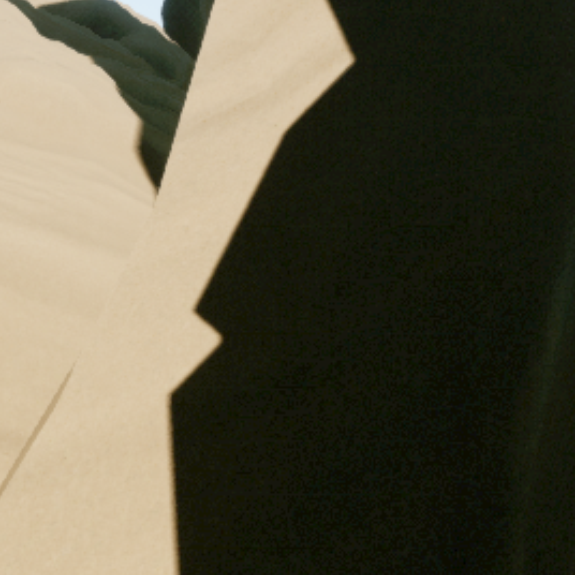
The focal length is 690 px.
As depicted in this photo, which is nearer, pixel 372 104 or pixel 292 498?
pixel 292 498

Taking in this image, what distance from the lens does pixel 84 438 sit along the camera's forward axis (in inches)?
119

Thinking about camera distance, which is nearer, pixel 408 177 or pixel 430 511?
pixel 430 511

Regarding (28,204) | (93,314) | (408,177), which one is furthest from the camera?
(28,204)

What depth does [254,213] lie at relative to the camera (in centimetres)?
378

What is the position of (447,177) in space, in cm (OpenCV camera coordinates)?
(77, -51, 358)

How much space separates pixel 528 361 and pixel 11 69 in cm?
773

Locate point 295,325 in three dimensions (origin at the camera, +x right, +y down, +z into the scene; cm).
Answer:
(3, 19, 324)

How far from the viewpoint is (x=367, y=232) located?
11.4 ft

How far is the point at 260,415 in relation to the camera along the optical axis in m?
2.98

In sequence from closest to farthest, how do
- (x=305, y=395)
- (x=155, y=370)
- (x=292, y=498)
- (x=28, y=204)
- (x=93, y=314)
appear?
(x=292, y=498) < (x=305, y=395) < (x=155, y=370) < (x=93, y=314) < (x=28, y=204)

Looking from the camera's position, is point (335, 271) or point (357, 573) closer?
point (357, 573)

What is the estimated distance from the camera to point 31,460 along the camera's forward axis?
117 inches

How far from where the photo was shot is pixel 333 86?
4.16m

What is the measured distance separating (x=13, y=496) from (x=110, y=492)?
17.6 inches

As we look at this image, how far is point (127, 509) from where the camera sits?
2.79 m

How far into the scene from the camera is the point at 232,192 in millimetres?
3921

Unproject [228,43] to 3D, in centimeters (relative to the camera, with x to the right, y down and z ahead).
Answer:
(-40, -151, 466)

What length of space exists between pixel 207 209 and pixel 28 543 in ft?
6.55

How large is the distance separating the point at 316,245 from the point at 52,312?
10.1 feet

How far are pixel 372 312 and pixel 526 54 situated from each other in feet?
4.98

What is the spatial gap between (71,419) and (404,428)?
1.52 m

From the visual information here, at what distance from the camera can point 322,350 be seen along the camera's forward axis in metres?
3.12
